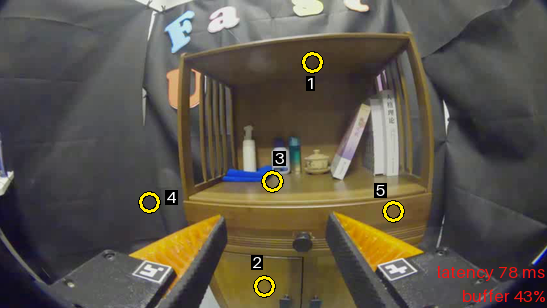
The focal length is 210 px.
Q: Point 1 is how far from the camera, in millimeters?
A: approximately 526 millimeters
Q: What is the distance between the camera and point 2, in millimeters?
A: approximately 427 millimeters
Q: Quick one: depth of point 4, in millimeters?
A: approximately 1120 millimeters
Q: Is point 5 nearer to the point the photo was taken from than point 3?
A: yes
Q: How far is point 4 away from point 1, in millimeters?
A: approximately 1245 millimeters
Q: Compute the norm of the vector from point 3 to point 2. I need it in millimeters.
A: approximately 349 millimeters
